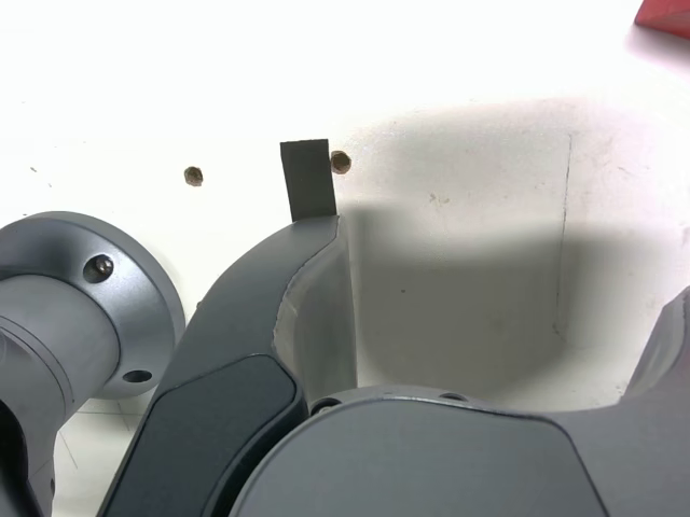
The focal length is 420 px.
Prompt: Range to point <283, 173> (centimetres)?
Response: 17.4 centimetres

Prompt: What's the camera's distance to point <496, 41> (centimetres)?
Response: 14.5 centimetres

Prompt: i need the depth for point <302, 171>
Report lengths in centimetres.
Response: 17.3 centimetres

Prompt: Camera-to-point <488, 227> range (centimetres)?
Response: 17.2 centimetres

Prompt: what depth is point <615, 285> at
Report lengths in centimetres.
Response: 17.5 centimetres

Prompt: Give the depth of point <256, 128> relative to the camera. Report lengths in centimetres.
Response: 16.8 centimetres

